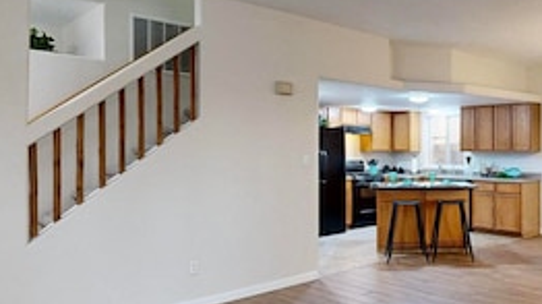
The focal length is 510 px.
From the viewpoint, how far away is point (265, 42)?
16.7 ft

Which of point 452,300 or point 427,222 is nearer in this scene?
point 452,300

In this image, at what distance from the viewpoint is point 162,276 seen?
15.1 feet

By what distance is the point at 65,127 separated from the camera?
4.38 meters

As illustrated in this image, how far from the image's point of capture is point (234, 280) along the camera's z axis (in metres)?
4.93

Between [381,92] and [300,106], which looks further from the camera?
[381,92]

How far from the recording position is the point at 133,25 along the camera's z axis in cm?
574

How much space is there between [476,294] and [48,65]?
4105 mm

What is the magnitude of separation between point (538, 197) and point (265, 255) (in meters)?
4.82

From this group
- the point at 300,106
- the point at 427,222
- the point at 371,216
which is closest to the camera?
the point at 300,106

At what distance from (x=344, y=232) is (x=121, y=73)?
16.0ft

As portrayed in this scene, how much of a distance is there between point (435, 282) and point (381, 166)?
5282 mm

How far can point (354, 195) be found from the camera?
896 cm

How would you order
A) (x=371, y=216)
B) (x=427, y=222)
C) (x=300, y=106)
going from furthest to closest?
(x=371, y=216), (x=427, y=222), (x=300, y=106)

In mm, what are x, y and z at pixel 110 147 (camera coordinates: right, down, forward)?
(-1179, -37, 4552)

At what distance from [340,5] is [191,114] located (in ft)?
5.49

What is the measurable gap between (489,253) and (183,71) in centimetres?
429

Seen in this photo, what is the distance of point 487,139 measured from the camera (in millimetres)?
7938

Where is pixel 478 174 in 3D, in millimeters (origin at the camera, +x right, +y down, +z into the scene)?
(3572, 393, 8177)

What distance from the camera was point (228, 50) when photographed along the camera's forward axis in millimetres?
4891

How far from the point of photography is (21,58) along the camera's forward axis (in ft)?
13.4

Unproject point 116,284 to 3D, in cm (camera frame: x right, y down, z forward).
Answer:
(-110, 102, 441)
